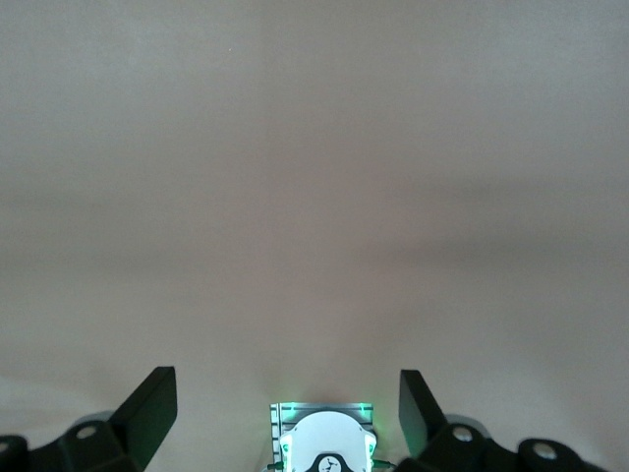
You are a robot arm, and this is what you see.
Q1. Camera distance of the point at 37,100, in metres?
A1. 0.532 m

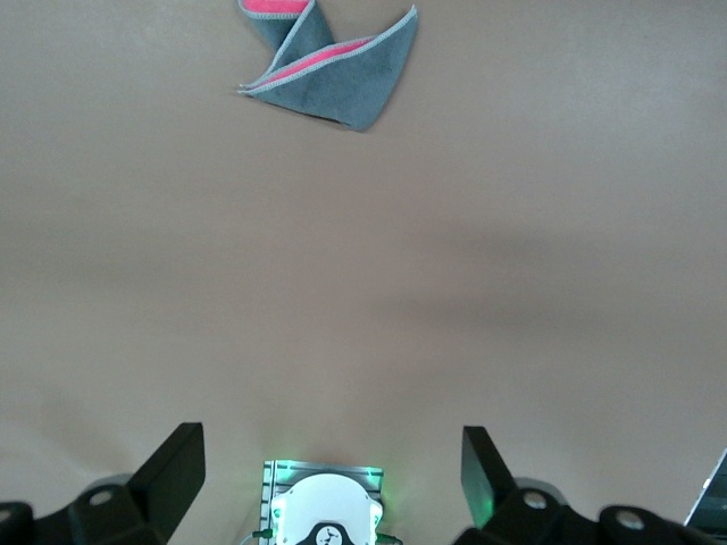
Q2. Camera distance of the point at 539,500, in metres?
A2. 0.102 m

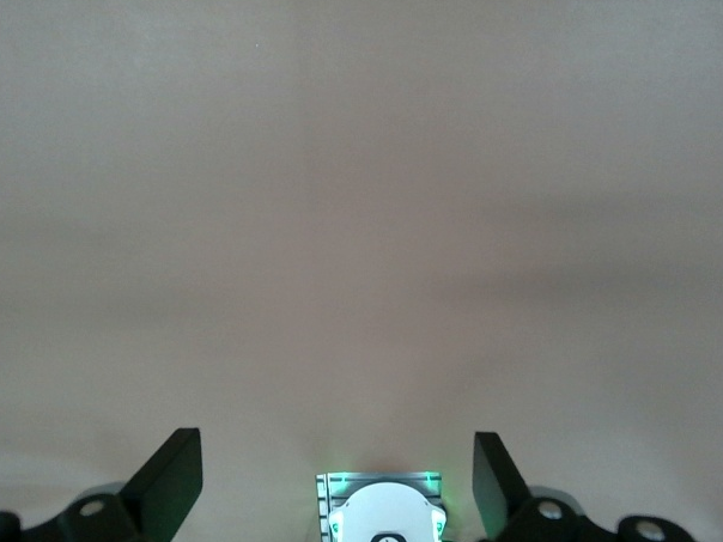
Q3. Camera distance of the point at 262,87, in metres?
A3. 0.525 m

